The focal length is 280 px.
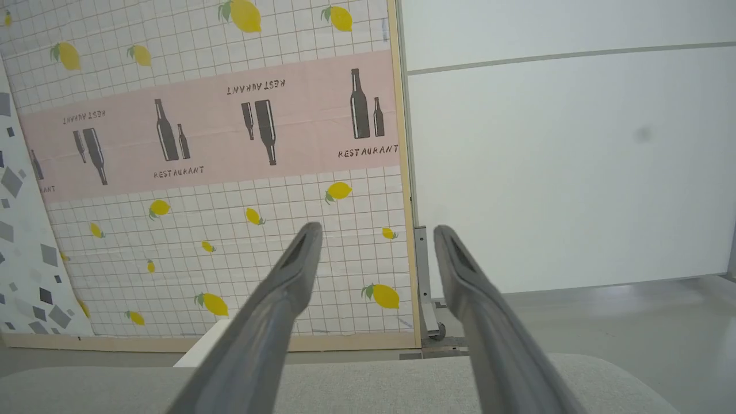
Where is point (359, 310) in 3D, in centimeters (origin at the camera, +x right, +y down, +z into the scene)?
(-2.7, 33.7, 91.1)

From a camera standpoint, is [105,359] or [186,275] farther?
[105,359]

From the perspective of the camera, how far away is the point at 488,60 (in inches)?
34.68

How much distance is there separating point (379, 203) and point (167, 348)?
3.180 feet

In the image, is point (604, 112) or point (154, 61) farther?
point (604, 112)

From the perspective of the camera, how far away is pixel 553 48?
0.857m

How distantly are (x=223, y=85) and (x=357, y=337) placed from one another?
0.872 meters

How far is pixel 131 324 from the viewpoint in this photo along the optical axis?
40.32 inches

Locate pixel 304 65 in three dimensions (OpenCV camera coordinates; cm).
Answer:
(-17.4, -38.3, 77.4)

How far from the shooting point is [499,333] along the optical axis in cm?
6.7

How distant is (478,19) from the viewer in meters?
0.858

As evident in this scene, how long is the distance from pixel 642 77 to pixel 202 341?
5.225 ft

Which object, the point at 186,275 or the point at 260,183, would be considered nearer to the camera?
the point at 260,183

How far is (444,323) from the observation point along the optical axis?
3.327ft

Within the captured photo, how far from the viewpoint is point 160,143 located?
853mm

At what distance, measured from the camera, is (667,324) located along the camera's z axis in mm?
895

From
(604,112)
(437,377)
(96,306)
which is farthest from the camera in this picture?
(96,306)

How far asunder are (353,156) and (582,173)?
758 mm

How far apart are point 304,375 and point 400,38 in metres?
0.845

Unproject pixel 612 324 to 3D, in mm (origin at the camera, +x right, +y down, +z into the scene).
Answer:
(834, 405, 944)

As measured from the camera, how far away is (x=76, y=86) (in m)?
0.837

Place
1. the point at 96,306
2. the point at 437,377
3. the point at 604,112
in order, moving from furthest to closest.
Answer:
1. the point at 96,306
2. the point at 604,112
3. the point at 437,377

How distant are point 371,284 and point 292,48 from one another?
2.354 feet
